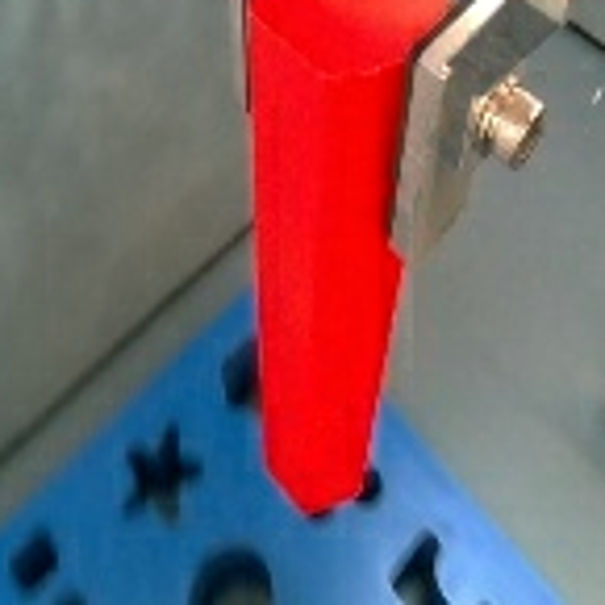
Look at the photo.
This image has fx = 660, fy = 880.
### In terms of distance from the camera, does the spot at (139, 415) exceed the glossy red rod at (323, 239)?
Yep.

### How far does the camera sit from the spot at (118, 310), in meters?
0.454 meters.

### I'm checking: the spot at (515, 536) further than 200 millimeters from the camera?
Yep.

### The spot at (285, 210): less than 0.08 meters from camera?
Nope.

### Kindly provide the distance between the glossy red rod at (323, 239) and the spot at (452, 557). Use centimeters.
23.8 centimeters.

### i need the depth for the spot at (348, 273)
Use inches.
5.9 inches.

